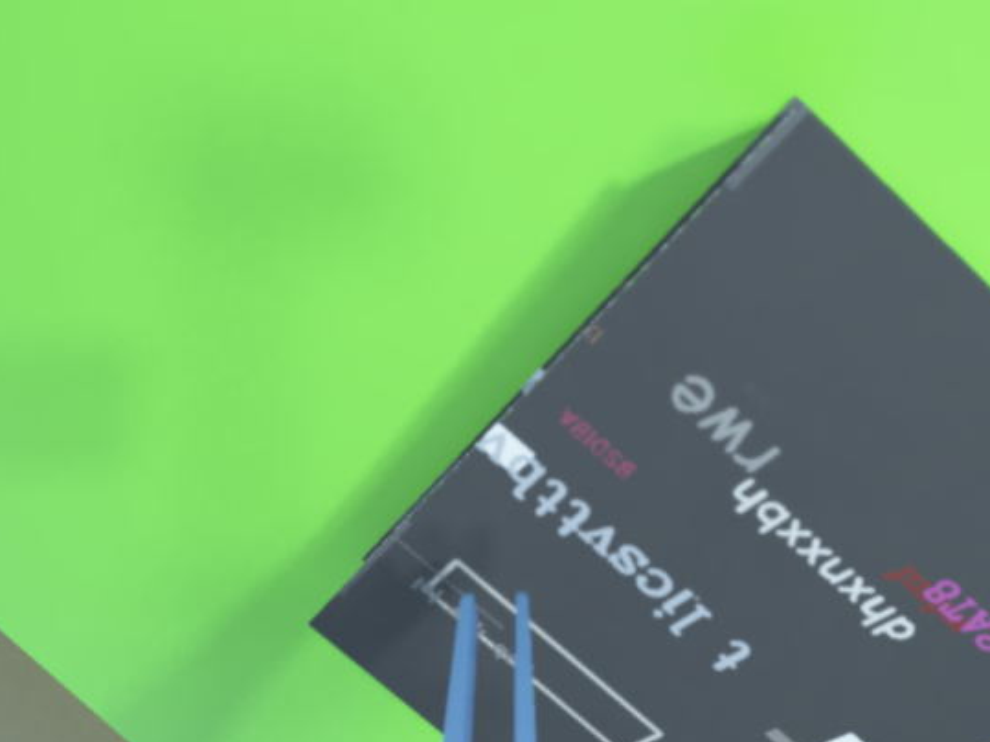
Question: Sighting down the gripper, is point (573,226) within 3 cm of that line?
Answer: No

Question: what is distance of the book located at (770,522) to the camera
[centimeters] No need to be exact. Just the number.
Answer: 12

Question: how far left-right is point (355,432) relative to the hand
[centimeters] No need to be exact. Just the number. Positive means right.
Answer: -4

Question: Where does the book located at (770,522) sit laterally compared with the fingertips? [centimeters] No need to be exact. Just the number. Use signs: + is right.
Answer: 5

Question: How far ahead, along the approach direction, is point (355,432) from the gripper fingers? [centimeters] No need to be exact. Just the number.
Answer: 7

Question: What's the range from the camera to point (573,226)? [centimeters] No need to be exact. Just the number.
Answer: 14

